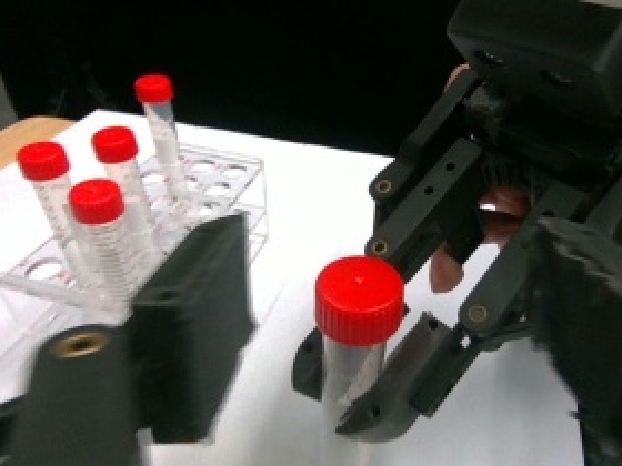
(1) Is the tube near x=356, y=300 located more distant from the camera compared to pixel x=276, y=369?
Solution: Nope.
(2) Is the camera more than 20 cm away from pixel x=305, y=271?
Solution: Yep.
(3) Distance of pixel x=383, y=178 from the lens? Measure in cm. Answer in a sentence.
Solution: Pixel x=383, y=178 sits 16.4 cm from the camera.
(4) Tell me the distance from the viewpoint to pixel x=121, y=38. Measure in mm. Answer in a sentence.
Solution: Pixel x=121, y=38 appears at a camera distance of 1227 mm.
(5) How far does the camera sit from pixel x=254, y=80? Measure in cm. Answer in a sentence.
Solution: From where the picture was taken, pixel x=254, y=80 is about 108.9 cm away.
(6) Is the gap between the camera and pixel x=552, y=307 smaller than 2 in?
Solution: Nope.
